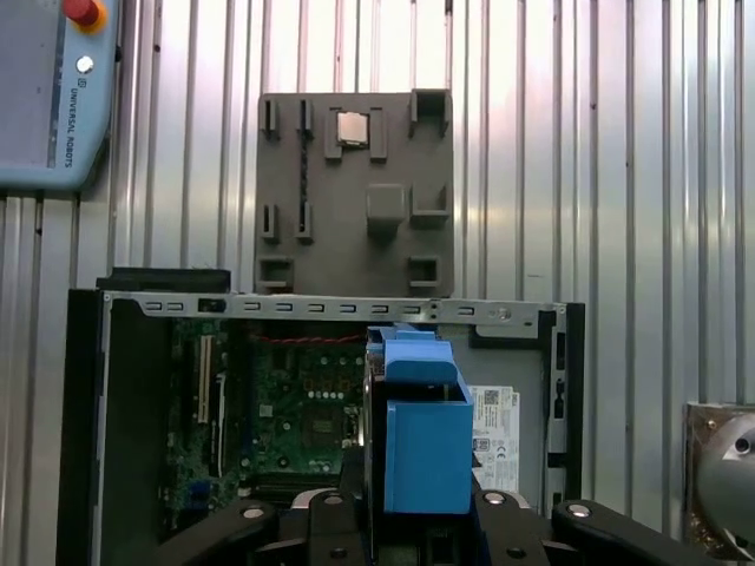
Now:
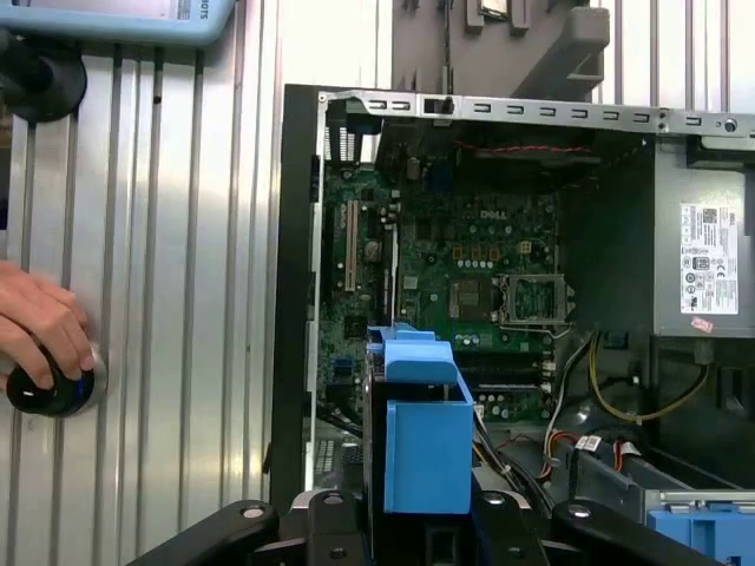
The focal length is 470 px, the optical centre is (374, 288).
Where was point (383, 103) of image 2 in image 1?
[159, 304]
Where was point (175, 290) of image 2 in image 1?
[54, 413]
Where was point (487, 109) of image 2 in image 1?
[257, 307]
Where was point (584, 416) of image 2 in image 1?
hidden
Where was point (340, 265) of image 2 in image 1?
[195, 397]
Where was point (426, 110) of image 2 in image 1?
[199, 309]
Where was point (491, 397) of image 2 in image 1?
hidden
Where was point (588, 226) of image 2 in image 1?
hidden
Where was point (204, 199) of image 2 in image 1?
hidden
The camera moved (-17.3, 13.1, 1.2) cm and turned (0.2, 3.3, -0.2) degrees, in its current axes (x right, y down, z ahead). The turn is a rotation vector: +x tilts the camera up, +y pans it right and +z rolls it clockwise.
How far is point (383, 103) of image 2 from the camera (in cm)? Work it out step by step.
In image 1: (159, 304)
Lens distortion: small
Without the rotation = (159, 304) rotated by (-0.2, -3.3, 0.2) degrees = (125, 305)
Shift in x = 125 - 383 = -258 px
Pixels from centre = 125 - 374 = -249 px
Depth = (focal length * move right - pixels from centre * move ahead) / shift = (470 * (-17.3) - (-249) * 1.2) / (-258) = (-8131 - (-298.8)) / (-258) = -7832.2 / (-258) = 30.4 cm
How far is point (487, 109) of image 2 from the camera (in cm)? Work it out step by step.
In image 1: (257, 307)
Lens distortion: small
Without the rotation = (257, 307) rotated by (-0.2, -3.3, 0.2) degrees = (228, 309)
Shift in x = 228 - 487 = -259 px
Pixels from centre = 228 - 374 = -146 px
Depth = (focal length * move right - pixels from centre * move ahead) / shift = (470 * (-17.3) - (-146) * 1.2) / (-259) = (-8131 - (-175.2)) / (-259) = -7955.8 / (-259) = 30.7 cm
